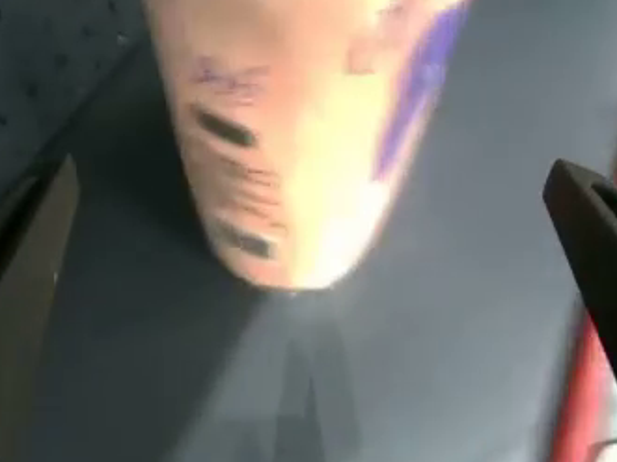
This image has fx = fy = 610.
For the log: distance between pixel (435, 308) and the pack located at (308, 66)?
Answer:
Around 15.8 centimeters.
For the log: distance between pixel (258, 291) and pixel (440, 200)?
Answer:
Around 10.4 centimeters.
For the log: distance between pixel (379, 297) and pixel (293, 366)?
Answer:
Around 5.2 centimeters.
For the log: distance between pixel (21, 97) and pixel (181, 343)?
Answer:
Around 15.8 centimeters.
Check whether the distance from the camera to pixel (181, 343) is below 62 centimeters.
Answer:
Yes.
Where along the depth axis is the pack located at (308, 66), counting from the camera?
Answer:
Around 16.3 centimeters.
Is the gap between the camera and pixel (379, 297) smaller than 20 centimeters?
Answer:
No.
